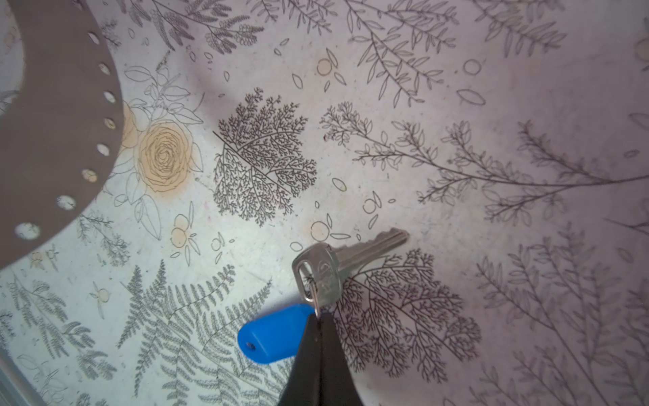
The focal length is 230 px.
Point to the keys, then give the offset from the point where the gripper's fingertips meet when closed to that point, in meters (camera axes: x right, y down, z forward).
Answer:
(321, 272), offset (0.001, -0.018, 0.009)

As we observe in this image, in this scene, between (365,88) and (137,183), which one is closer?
(365,88)

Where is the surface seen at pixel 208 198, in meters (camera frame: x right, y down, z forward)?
(-0.060, 0.001, 0.122)

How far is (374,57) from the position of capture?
102 millimetres

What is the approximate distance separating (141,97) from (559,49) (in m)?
0.201

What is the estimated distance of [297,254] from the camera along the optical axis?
0.361 feet

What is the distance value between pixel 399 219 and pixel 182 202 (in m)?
0.114

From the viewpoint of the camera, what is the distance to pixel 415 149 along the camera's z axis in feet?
0.320

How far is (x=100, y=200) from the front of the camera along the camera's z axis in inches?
5.54

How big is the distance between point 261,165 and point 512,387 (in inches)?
5.40

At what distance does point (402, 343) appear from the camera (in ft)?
0.324

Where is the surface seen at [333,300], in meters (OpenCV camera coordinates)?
(0.006, 0.044, 0.103)

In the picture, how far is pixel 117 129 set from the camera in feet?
0.456

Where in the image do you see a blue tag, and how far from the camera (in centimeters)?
(274, 337), 10.4 centimeters

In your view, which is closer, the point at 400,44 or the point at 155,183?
the point at 400,44

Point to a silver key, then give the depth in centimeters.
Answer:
[372, 246], 10.2 centimeters

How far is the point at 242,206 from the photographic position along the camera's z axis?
0.117 meters

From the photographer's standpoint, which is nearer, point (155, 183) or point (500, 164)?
point (500, 164)

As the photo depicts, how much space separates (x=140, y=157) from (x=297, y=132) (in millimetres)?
98

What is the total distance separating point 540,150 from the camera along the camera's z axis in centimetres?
8.7
